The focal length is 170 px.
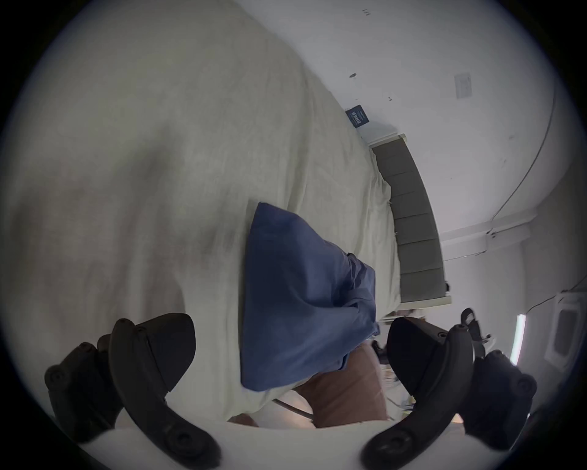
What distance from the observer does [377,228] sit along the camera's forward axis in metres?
0.630

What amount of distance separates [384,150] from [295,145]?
45.78 inches

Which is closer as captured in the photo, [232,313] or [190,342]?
[190,342]

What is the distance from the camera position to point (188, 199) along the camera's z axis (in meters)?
0.111

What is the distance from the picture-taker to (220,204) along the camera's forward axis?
134 millimetres

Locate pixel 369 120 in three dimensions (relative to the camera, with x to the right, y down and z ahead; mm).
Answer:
(543, -833, 995)

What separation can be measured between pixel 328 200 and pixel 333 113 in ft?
1.568

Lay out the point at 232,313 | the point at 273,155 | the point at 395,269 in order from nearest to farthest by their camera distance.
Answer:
1. the point at 232,313
2. the point at 273,155
3. the point at 395,269

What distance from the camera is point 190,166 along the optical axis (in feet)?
0.374

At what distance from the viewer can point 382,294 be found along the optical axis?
57.3 centimetres

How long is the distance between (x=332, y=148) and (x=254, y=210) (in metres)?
0.326

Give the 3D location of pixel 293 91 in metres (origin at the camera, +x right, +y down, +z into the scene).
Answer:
(-0.001, -0.317, 0.296)

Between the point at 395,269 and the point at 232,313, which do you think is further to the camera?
the point at 395,269

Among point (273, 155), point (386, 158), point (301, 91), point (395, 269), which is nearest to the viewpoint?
point (273, 155)

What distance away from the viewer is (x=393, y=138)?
3.431 feet

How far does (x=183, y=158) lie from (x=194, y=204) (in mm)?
39

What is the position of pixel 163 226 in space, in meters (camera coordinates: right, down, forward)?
(-0.087, -0.006, 0.094)

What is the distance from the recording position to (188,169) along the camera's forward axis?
0.370 feet

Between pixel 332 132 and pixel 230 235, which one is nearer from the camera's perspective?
pixel 230 235

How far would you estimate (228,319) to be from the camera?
12.1cm

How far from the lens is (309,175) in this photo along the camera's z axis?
0.865 ft

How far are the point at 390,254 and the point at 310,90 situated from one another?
776mm

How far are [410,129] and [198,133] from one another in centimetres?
153.4
